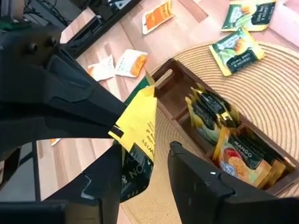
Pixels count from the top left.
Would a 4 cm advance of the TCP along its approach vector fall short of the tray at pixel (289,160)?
yes
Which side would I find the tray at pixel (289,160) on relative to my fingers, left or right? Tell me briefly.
To center on the tray at pixel (289,160), the arm must translate right.
